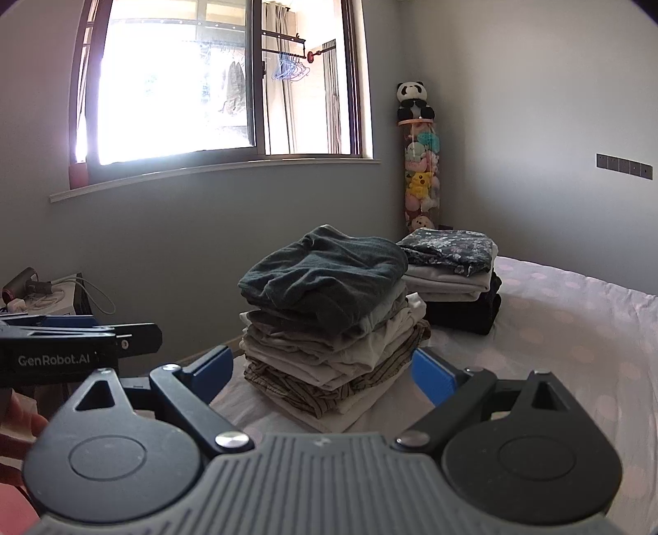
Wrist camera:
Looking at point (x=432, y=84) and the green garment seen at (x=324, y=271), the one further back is point (x=432, y=84).
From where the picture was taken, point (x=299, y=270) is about 17 inches away.
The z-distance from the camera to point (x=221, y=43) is 48 inches.
